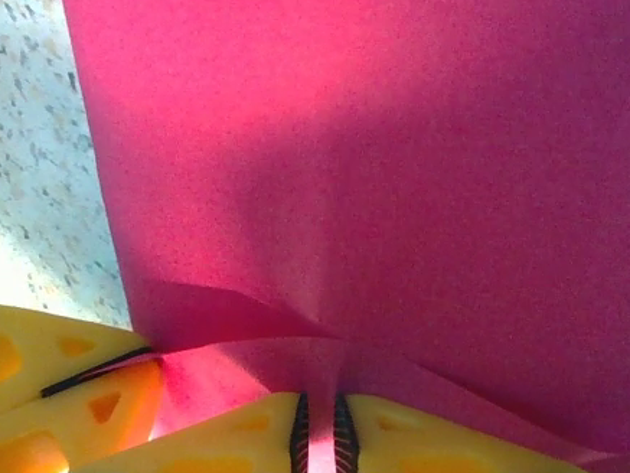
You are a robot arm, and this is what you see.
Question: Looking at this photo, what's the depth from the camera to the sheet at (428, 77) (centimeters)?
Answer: approx. 6.3 centimeters

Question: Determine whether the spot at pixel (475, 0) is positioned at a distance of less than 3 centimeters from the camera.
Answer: no

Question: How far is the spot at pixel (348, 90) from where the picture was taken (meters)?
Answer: approx. 0.070 meters

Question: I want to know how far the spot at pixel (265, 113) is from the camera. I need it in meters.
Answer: approx. 0.078 meters

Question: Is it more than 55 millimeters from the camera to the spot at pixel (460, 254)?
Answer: yes

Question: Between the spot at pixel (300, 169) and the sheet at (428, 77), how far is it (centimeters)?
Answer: approx. 2.3 centimeters

